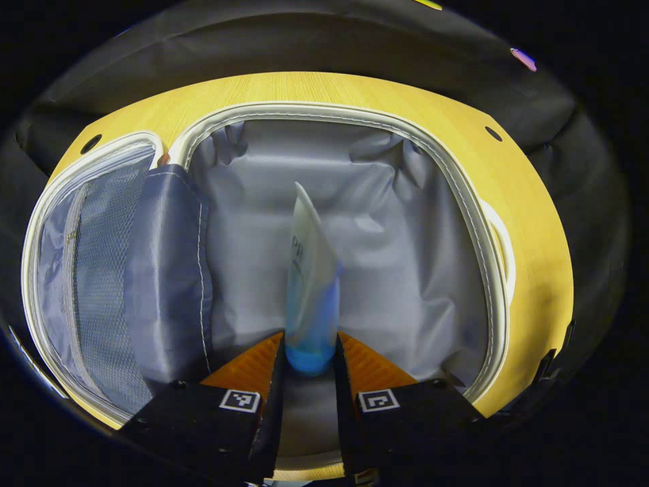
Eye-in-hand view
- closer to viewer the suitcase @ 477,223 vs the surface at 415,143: The suitcase @ 477,223
